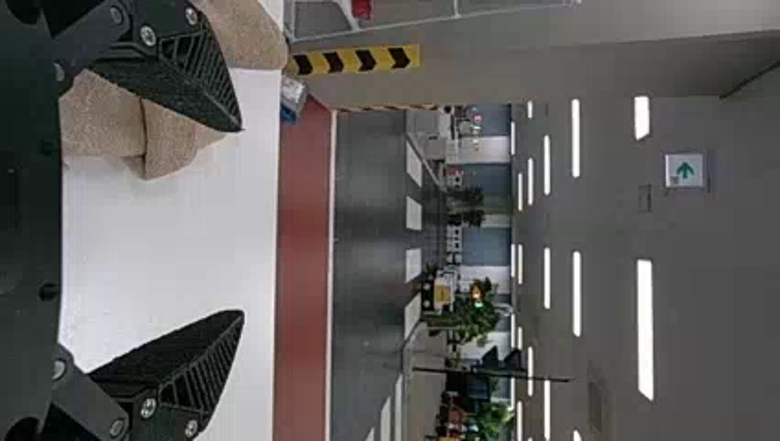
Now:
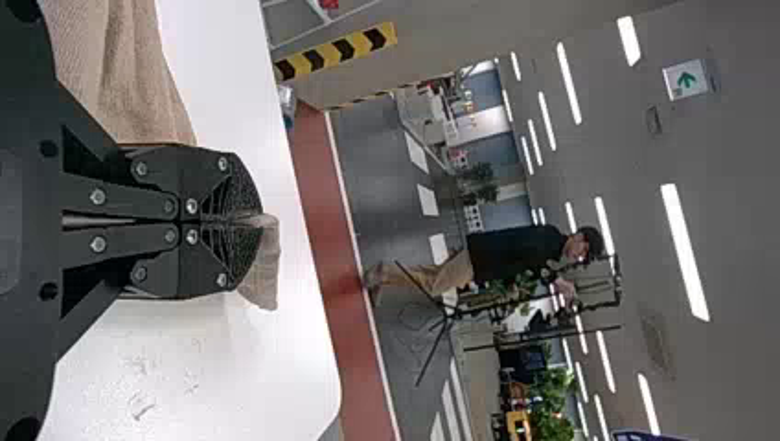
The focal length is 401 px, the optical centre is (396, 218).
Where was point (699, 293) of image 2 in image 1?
[649, 370]
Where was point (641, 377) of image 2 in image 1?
[576, 434]
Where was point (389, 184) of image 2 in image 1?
[379, 192]
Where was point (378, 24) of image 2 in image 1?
[405, 45]
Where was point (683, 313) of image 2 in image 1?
[629, 385]
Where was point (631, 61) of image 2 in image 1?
[639, 135]
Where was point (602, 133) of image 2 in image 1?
[595, 192]
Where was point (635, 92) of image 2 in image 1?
[635, 164]
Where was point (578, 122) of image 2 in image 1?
[575, 175]
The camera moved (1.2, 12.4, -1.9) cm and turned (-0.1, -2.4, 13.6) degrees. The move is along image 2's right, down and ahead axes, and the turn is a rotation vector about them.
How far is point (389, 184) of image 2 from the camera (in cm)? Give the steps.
Same point in image 1: (379, 192)
Lens distortion: small
Without the rotation = (379, 192) rotated by (0.1, 2.4, -13.6) degrees = (390, 194)
Disparity in y = 194 - 184 = 10 px
Pixels from centre = 194 - 218 = -24 px
Depth = (focal length · move down - pixels from centre · move ahead) / disparity = (401 · 12.4 - (-24) · (-1.9)) / 10 = (4972.4 - 45.6) / 10 = 4926.8 / 10 = 492.7 cm
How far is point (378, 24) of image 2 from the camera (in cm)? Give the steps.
Same point in image 1: (405, 45)
Lens distortion: small
Without the rotation = (405, 45) rotated by (0.1, 2.4, -13.6) degrees = (381, 45)
Disparity in y = 45 - 24 = 21 px
Pixels from centre = 45 - 218 = -173 px
Depth = (focal length · move down - pixels from centre · move ahead) / disparity = (401 · 12.4 - (-173) · (-1.9)) / 21 = (4972.4 - 328.7) / 21 = 4643.7 / 21 = 221.1 cm
